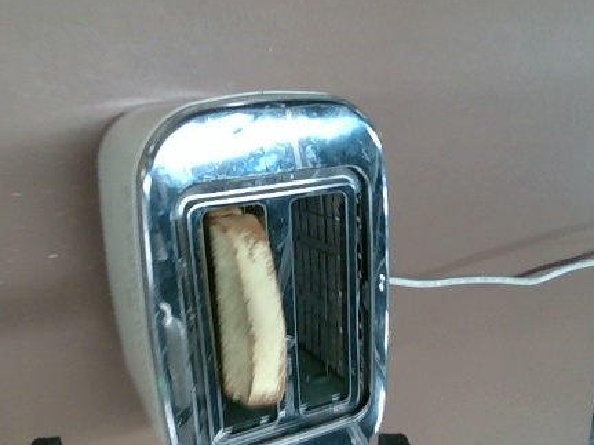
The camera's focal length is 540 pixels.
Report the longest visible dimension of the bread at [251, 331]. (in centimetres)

Around 10.9 centimetres long.

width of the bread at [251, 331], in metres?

Approximately 0.037 metres.

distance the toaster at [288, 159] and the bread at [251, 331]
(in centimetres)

Just about 9.5 centimetres.

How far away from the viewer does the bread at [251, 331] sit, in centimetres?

It's about 28.5 centimetres away.

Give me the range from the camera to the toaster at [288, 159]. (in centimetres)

It's roughly 28.8 centimetres from the lens.

